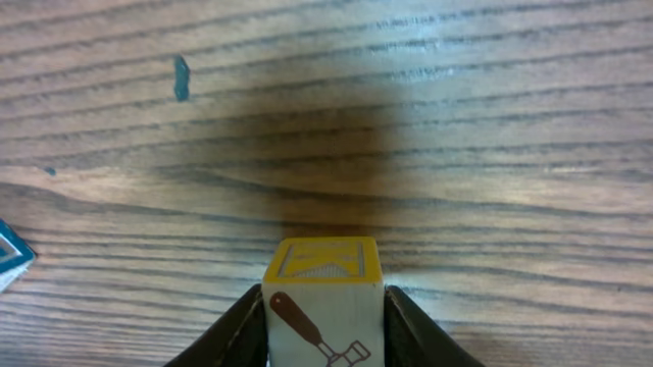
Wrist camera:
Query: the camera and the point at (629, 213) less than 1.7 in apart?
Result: No.
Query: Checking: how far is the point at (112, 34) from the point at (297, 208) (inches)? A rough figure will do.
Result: About 3 in.
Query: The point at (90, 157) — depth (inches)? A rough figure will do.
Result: About 4 in.
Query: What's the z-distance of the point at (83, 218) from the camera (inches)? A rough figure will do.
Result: About 4 in.
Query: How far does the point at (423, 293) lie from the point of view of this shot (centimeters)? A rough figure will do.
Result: About 11 cm.
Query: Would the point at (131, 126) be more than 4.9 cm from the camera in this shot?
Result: Yes.
